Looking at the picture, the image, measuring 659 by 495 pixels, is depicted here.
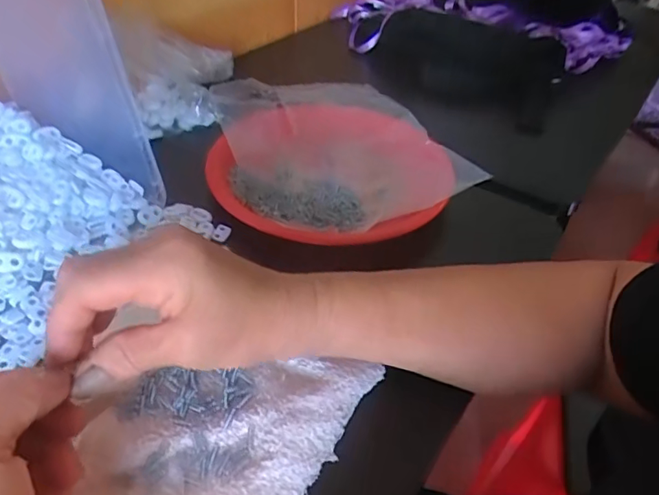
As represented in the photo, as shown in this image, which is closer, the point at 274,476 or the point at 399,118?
the point at 274,476

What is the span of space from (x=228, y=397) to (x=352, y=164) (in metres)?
0.29

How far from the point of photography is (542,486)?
604 millimetres

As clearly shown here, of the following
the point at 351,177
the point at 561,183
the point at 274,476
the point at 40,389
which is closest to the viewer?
the point at 40,389

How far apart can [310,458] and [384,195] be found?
286 mm

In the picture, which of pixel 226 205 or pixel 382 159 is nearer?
pixel 226 205

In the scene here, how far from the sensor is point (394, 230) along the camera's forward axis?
43.4cm

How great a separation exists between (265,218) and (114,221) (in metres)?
0.12

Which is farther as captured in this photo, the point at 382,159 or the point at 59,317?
the point at 382,159

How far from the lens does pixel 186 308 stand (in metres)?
0.24

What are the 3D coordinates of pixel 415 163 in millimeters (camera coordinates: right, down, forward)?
(89, -86, 532)

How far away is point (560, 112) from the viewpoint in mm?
776

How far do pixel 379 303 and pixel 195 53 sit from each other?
1.460 ft

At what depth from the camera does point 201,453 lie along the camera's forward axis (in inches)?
11.28

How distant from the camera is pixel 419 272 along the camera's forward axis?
33.9cm

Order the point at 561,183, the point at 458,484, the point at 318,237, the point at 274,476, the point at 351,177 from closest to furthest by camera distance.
the point at 274,476 < the point at 318,237 < the point at 351,177 < the point at 458,484 < the point at 561,183

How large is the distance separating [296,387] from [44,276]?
0.21 meters

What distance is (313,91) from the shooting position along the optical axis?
0.58m

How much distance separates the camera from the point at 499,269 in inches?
13.71

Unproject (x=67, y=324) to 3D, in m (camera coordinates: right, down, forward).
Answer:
(-0.120, 0.035, 0.237)

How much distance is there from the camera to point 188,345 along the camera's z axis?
24.4 centimetres

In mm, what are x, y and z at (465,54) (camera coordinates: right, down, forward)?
(177, -251, 674)

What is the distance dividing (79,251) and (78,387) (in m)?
0.18
